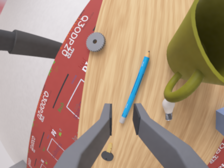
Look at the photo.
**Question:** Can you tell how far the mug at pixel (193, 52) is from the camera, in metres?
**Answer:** 0.06

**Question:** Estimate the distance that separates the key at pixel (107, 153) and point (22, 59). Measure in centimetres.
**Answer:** 177

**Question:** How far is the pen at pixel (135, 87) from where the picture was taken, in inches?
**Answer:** 7

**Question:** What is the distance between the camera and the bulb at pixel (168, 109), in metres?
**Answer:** 0.15

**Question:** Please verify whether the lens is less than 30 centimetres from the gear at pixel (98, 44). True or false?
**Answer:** True

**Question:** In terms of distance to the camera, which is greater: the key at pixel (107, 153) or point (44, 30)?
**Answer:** point (44, 30)

